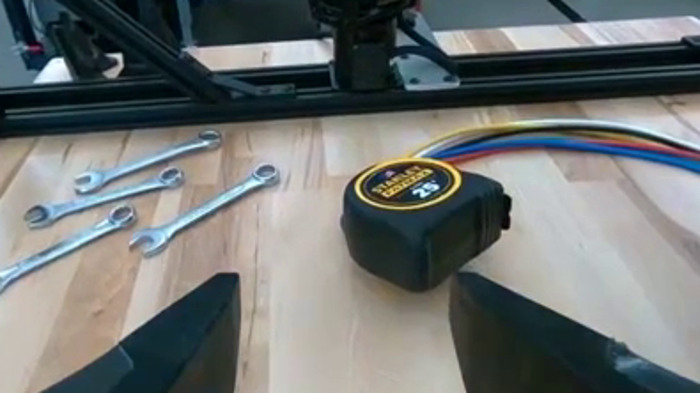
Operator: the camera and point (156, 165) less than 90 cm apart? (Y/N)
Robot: Y
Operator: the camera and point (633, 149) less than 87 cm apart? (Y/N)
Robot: Y
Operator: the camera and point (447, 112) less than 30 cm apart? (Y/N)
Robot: N
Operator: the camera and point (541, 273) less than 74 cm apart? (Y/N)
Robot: Y
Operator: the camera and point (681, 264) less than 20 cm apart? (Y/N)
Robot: N
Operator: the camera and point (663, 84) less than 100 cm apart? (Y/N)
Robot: Y
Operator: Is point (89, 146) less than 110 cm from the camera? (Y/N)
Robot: Y
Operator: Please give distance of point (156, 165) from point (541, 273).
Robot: 30.4 cm
